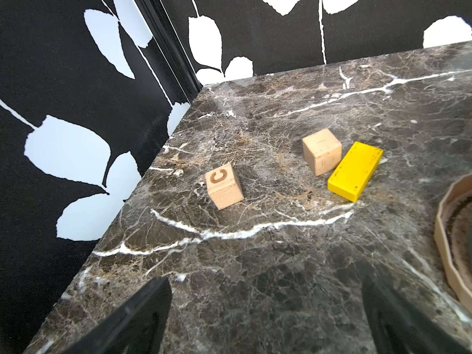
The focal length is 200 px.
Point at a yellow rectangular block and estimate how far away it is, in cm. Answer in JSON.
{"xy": [347, 181], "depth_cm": 18.2}
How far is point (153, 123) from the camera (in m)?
0.37
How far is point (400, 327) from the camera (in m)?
0.07
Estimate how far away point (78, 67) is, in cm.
26.3
